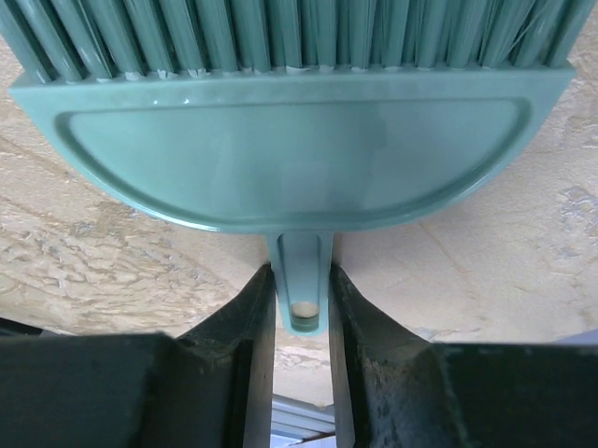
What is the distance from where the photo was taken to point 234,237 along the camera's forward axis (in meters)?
0.133

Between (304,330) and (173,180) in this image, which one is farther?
(304,330)

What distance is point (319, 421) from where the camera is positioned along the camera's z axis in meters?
0.325

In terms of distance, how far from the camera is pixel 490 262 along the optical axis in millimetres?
147

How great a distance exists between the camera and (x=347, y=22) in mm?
73

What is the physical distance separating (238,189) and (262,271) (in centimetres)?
4.4

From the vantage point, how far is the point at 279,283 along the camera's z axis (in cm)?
14.4

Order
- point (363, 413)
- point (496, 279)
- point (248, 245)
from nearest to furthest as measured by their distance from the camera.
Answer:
point (363, 413) → point (248, 245) → point (496, 279)

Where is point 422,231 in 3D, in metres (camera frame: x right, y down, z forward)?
(0.042, 0.000, 0.132)

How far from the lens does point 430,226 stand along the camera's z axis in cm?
13.0

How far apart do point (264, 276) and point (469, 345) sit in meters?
0.101

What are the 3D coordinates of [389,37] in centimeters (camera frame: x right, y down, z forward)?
(1.7, -3.9, 7.3)

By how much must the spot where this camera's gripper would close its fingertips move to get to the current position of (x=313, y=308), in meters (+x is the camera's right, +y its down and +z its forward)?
(0.005, 0.018, 0.019)

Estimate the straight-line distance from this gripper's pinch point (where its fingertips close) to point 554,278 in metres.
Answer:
0.109

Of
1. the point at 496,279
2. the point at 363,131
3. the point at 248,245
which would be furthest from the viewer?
the point at 496,279

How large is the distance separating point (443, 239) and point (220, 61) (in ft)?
0.321

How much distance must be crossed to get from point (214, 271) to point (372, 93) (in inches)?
3.83

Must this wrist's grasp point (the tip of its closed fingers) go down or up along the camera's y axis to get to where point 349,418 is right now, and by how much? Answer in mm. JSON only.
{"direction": "down", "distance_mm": 23}

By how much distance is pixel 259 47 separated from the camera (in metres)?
0.075

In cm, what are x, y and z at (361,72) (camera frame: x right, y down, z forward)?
(1.2, -3.4, 7.8)

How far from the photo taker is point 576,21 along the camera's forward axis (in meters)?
0.070

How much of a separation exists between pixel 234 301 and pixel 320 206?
37 millimetres

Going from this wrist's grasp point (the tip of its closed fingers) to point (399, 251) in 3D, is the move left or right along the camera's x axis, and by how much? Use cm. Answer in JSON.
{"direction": "right", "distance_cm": 3.7}

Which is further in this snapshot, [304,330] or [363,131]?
[304,330]

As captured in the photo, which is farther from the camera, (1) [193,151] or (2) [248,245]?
(2) [248,245]

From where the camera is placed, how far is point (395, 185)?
0.332ft

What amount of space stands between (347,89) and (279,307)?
0.110 meters
